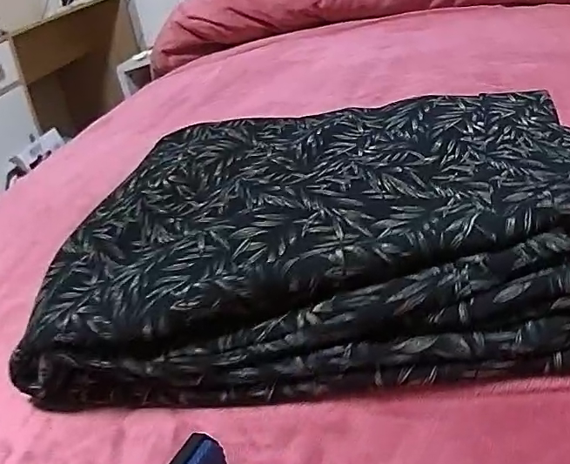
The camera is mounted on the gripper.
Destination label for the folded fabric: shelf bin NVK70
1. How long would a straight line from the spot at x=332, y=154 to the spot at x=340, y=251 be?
It comes to 10.9 centimetres.
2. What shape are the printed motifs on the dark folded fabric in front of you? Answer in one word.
Leaf-shaped
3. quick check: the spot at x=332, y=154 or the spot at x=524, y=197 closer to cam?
The spot at x=524, y=197 is nearer.
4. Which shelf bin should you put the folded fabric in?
Shelf bin NVK70
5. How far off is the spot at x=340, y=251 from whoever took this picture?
About 22.2 centimetres from the camera.
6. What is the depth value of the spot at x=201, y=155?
The spot at x=201, y=155 sits about 37.4 centimetres away.
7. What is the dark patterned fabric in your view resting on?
The pink bed cover
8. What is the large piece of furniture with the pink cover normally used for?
Sleeping on
